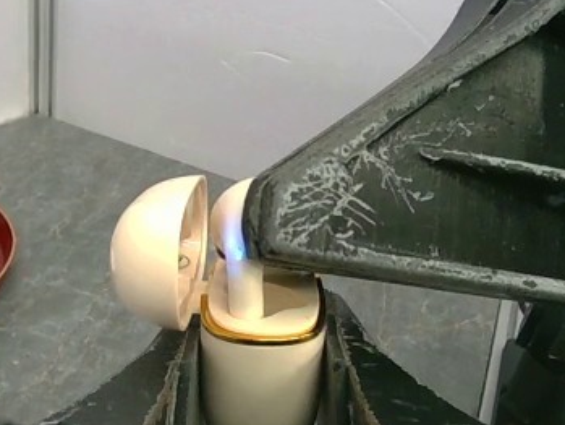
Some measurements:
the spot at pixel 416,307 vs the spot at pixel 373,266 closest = spot at pixel 373,266
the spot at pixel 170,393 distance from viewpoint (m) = 0.09
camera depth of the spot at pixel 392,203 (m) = 0.11
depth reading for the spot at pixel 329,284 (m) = 0.67
